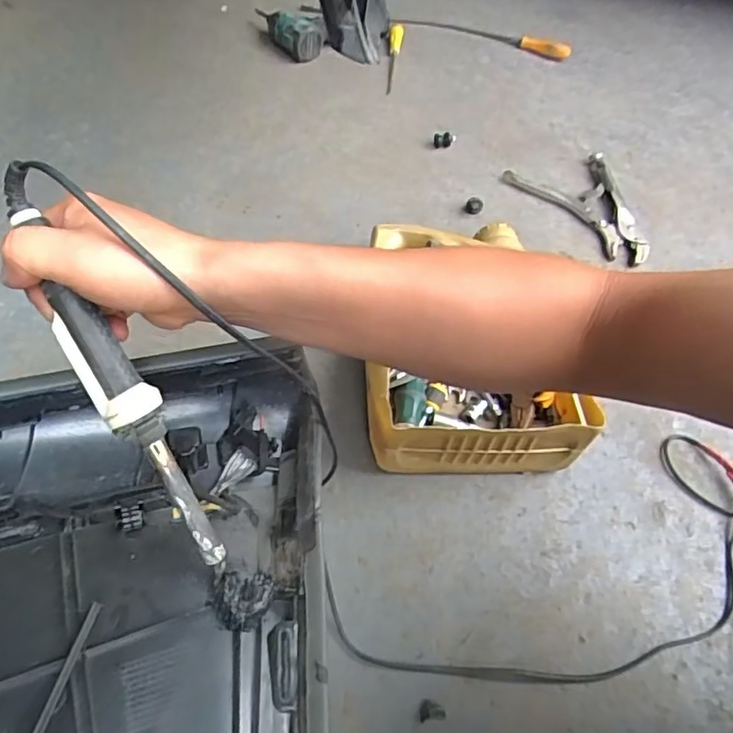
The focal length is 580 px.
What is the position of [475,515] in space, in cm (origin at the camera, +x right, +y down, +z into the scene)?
(10.4, 14.3, 57.8)

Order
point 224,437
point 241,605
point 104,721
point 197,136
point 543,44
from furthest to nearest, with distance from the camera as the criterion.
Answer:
point 543,44 → point 197,136 → point 224,437 → point 241,605 → point 104,721

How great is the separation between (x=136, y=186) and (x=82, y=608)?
0.638 m

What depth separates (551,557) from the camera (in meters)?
0.567

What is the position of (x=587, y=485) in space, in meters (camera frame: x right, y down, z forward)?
(0.221, 0.119, 0.610)

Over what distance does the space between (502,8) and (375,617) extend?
1.232 metres

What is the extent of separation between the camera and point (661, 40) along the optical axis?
4.088 feet

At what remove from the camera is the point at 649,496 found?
2.010 feet

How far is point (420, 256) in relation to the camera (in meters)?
0.339

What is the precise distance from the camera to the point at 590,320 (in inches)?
12.99

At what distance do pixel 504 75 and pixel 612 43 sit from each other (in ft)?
1.048

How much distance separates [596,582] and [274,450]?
1.127ft

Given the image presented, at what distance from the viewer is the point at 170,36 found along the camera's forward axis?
0.951m

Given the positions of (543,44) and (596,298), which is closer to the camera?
(596,298)

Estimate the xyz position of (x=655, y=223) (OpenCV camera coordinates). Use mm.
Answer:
(406, -204, 841)

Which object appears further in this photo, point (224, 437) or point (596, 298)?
point (224, 437)

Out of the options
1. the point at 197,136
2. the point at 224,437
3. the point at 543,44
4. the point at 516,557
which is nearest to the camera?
the point at 224,437

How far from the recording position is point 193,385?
384mm

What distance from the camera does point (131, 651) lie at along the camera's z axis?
0.964 feet

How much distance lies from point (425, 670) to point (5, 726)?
0.334m

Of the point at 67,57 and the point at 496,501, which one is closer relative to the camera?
the point at 496,501

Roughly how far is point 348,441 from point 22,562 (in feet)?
1.110

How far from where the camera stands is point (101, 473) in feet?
1.204
